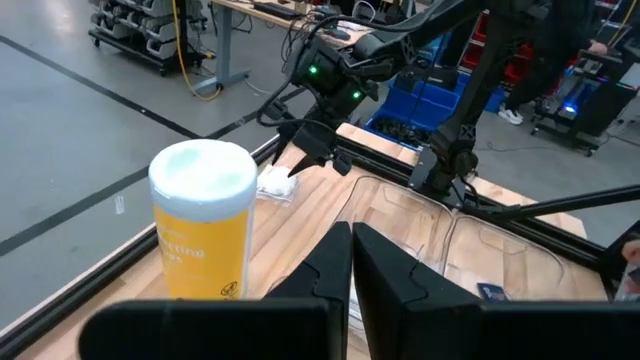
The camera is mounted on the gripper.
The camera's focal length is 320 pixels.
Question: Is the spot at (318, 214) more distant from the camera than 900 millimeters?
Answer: nope

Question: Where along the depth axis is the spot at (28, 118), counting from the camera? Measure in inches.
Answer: 78.0 inches

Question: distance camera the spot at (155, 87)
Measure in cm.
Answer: 262.4 centimeters

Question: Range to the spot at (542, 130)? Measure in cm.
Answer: 368.9 centimeters

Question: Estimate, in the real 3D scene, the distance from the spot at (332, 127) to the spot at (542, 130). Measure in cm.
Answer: 406.3 centimeters

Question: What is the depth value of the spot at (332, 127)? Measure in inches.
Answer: 21.2 inches

